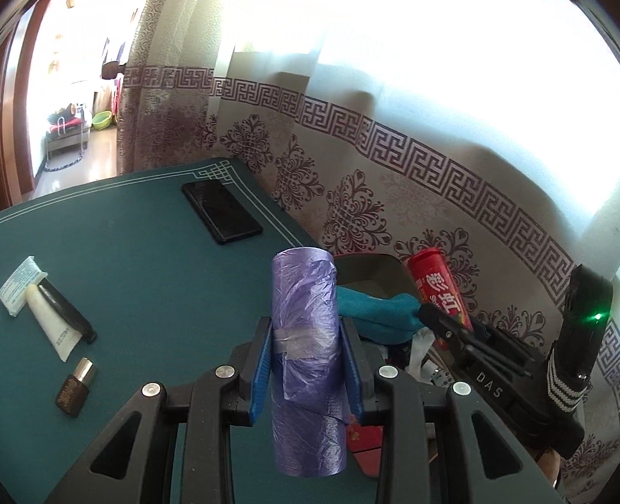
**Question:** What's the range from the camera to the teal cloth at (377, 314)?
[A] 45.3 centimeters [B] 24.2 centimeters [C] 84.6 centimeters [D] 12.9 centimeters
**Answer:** [B]

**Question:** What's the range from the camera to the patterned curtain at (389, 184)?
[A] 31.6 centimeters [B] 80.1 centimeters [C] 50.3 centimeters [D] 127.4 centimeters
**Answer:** [A]

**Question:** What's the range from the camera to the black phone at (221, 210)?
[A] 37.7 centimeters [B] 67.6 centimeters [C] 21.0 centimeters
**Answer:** [A]

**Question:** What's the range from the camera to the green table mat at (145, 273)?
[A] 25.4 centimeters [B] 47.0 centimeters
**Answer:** [A]

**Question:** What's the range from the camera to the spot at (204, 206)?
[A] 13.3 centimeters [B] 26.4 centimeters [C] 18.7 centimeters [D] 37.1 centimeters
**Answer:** [D]

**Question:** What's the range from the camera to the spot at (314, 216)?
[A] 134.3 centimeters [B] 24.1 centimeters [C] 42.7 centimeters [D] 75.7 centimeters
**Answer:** [C]

